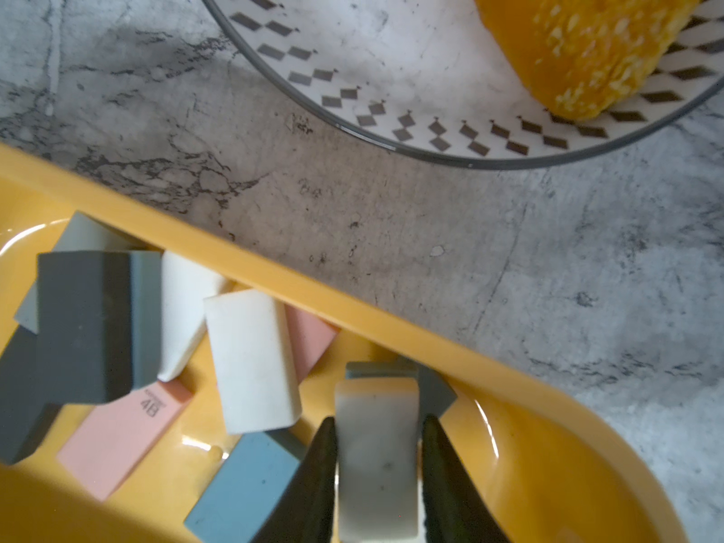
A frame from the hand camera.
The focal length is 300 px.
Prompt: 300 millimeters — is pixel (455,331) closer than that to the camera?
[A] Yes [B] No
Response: A

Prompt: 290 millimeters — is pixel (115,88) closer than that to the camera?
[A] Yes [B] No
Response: A

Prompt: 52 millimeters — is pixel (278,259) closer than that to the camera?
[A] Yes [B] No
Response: B

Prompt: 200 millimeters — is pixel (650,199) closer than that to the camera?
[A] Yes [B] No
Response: A

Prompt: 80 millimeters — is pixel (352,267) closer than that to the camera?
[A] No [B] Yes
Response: A

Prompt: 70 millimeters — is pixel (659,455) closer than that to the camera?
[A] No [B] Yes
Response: A

